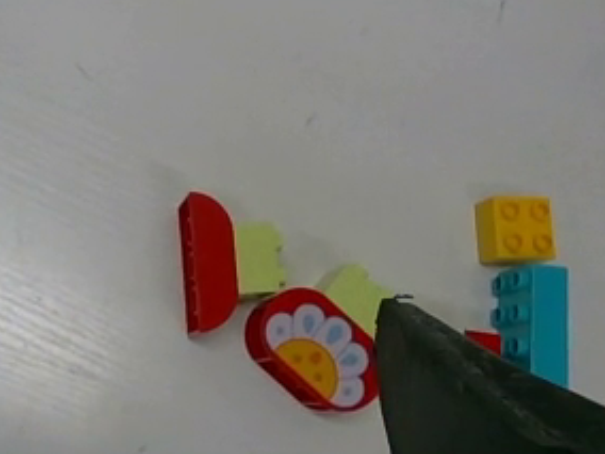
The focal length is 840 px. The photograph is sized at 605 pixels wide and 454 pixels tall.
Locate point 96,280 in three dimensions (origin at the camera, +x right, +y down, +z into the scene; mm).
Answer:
(-96, 25, 382)

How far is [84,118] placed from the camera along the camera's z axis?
395mm

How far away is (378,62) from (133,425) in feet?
0.732

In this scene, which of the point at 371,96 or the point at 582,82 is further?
the point at 582,82

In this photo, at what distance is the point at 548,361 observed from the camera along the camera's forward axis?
41.1cm

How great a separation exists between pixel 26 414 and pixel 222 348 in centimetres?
9.5

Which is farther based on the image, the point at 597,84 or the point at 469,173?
the point at 597,84

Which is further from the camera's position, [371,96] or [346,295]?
[371,96]

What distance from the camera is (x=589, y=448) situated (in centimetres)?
8.5

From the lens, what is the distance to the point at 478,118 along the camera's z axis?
460mm

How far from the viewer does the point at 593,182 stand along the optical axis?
47.4 cm

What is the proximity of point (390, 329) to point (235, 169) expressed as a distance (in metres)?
0.280

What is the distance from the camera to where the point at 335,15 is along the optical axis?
1.465ft

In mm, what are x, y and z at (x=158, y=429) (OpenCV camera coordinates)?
(-66, 93, 379)

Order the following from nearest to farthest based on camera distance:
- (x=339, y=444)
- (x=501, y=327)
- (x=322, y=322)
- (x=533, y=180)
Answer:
(x=322, y=322), (x=339, y=444), (x=501, y=327), (x=533, y=180)

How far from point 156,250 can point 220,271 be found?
1.64 inches

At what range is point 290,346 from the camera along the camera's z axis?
0.373 meters

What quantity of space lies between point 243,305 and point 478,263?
0.126m

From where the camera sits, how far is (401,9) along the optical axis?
459mm

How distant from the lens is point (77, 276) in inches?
14.95

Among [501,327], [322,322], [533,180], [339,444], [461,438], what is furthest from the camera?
[533,180]

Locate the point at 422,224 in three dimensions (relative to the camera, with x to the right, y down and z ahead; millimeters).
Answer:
(59, -1, 438)

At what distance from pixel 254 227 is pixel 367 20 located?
143 mm
